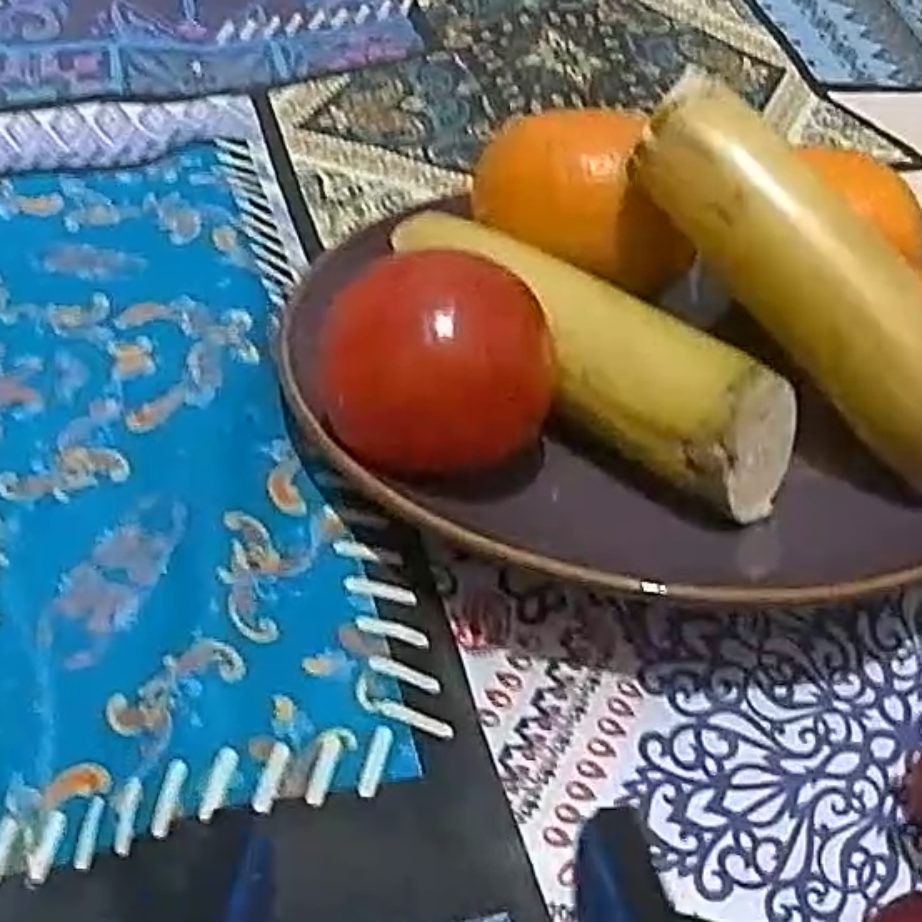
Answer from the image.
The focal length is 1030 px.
how wide the red tomato at (430, 357) is?
A) 3 cm B) 5 cm
Answer: B
Next: the orange at (894, 199) or the red tomato at (430, 357), which is closer to the camera?
A) the red tomato B) the orange
Answer: A
I want to know how far the red tomato at (430, 357) is from the brown plate at (571, 516).
A) 5 cm B) 3 cm
Answer: A
